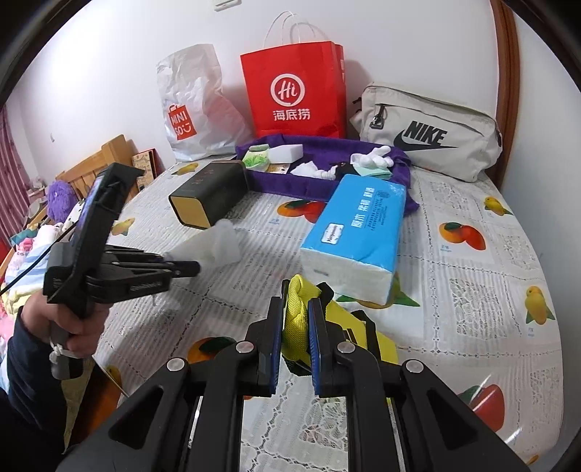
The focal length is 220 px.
does moving the blue tissue pack @ <349, 249> to the beige Nike bag @ <452, 139> mean bringing it closer to the camera or farther from the camera?

farther

hey, quick one: which side does the beige Nike bag @ <452, 139> need to scoot toward to be centred horizontally in the picture?

left

Vertical direction only, in the image: which way is the blue tissue pack @ <349, 249> from the red paper bag @ <295, 84>, up or down?

down

